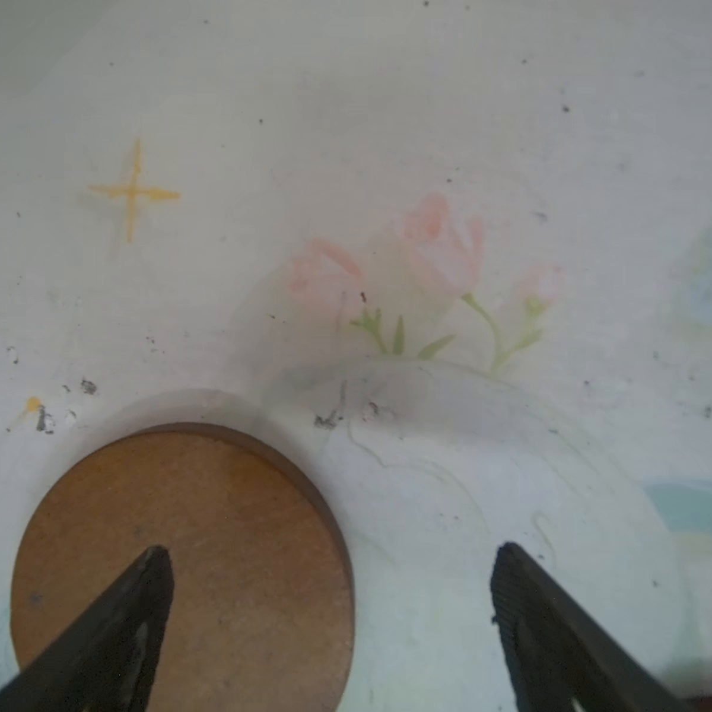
The left/right displacement of the scratched brown disc near (188, 488) relative to the tool tip is 4.3 cm left.
The approach-axis offset between the TCP and the scratched brown disc near (188, 488) is 3.0 cm.
